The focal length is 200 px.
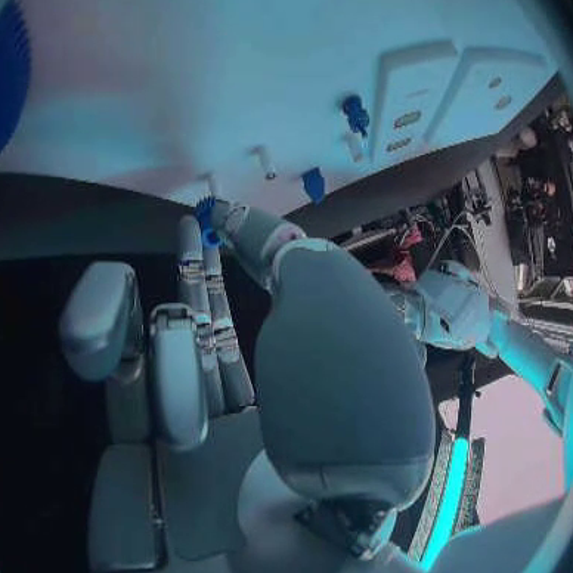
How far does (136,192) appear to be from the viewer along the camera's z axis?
116 millimetres

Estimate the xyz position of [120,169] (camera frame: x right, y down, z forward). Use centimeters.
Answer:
(-9.6, -5.8, 8.4)

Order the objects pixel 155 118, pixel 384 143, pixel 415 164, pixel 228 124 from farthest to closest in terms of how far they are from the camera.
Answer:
pixel 415 164
pixel 384 143
pixel 228 124
pixel 155 118

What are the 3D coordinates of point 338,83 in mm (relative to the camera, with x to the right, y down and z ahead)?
(34, -94, 93)

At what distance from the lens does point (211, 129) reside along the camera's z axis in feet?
0.313

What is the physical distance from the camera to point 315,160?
0.171 meters

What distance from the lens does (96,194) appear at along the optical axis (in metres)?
0.092

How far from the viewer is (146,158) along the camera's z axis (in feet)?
0.295

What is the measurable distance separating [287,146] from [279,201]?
9.8cm

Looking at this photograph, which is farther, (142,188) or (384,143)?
(384,143)

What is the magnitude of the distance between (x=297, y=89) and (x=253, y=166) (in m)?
0.068

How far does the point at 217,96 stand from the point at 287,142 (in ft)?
0.222

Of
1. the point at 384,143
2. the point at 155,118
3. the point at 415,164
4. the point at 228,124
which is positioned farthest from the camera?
the point at 415,164

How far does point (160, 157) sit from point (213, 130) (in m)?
0.035

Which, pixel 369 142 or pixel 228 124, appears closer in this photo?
pixel 228 124

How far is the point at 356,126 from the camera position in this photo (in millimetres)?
114

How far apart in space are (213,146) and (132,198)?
76mm

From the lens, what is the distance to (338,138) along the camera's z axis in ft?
0.486

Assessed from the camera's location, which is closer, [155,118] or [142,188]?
[155,118]

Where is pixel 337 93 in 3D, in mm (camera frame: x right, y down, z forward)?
(34, -94, 101)

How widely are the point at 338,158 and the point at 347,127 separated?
0.144 feet

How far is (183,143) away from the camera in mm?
95

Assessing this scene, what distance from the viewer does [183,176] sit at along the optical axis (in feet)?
0.401
